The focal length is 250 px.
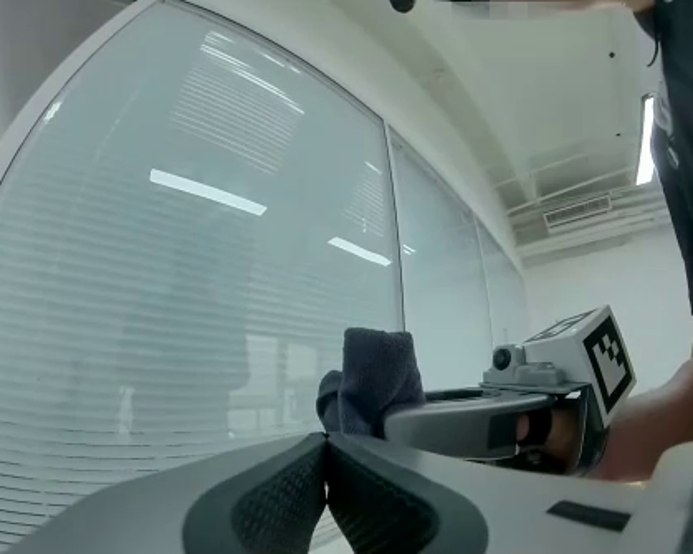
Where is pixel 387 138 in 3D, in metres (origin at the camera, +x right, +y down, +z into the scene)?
(0.194, -0.639, 1.093)

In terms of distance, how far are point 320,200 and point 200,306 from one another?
0.437 meters

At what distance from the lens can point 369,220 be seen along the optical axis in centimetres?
83.2

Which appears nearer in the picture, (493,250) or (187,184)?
(187,184)

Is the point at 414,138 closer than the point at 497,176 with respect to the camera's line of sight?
Yes

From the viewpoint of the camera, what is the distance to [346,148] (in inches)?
34.13

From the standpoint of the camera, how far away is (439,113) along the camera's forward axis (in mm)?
1957

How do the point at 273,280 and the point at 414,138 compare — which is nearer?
the point at 273,280

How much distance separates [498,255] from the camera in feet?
6.775

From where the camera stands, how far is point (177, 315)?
1.261 feet

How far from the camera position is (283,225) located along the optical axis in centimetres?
59.4

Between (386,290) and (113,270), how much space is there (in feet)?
2.303

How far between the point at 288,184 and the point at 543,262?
3.367 m

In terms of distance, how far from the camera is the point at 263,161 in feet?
1.986

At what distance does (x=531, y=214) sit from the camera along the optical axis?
2791 mm

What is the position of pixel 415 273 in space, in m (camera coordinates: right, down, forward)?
(0.268, -0.015, 0.959)

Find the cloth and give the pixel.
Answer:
(374,376)

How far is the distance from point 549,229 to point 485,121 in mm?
1495
